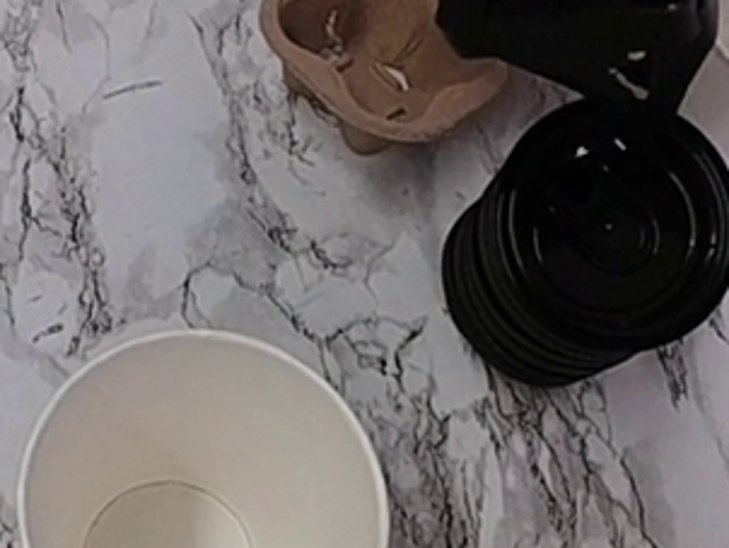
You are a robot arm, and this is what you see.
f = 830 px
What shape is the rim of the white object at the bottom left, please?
Round
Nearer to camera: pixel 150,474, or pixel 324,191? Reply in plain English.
The nearer one is pixel 150,474.
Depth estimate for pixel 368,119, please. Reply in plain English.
Roughly 13.2 in from the viewpoint.
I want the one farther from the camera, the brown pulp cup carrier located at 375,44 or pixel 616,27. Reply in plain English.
It's the brown pulp cup carrier located at 375,44.
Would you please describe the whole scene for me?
The photo looks down on a white and grey marble-patterned surface with dark veins. An open white cup is at the lower left, a stack of round black lids is at the right, and part of a brown carrier is at the top. A dark black shape, likely part of the gripper, reaches in from the upper right.
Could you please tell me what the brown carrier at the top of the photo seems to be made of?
Molded paper pulp
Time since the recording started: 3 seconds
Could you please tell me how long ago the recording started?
3 seconds
